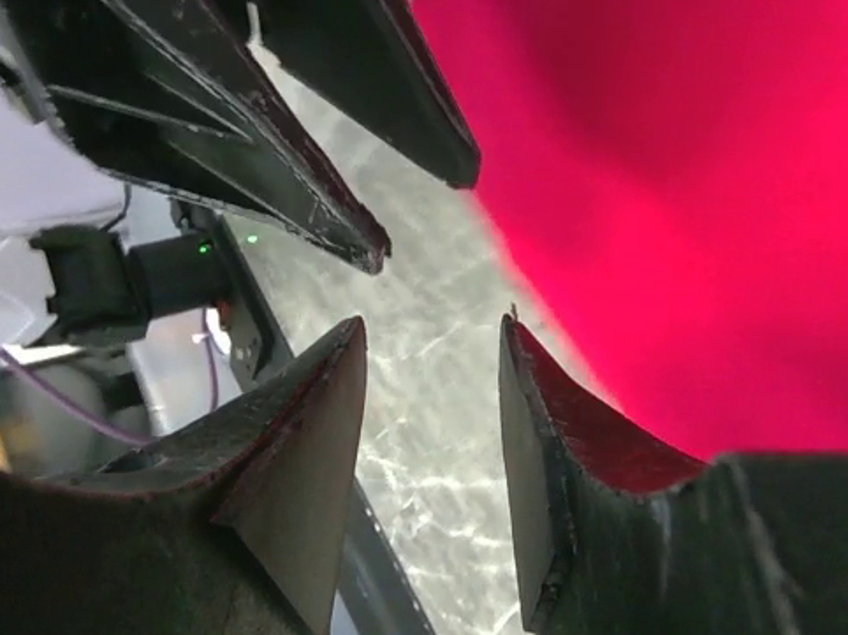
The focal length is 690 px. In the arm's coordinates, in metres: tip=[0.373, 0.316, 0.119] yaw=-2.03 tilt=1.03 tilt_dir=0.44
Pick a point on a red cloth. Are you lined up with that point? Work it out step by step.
Red cloth: pixel (716, 44)
Where the gripper would land if lowered straight down: (698, 250)
Gap right in the image ≈ 0.001 m
Gap up in the image ≈ 0.059 m
Image right, in the arm's axes = (cos(yaw), sin(yaw)) = (cos(-2.03), sin(-2.03)) = (-0.443, -0.896)
Image up, in the arm's axes = (-sin(yaw), cos(yaw)) = (0.896, -0.443)
Move = gap right × image right + gap up × image up = 0.001 × (-0.443, -0.896) + 0.059 × (0.896, -0.443) = (0.052, -0.027) m
Goal = tip + move = (0.373, 0.316) + (0.052, -0.027) = (0.425, 0.289) m
Length of the move = √(0.052² + (-0.027)²) = 0.059 m
Lined up (within 0.02 m)? 0.059 ≥ 0.02, so no
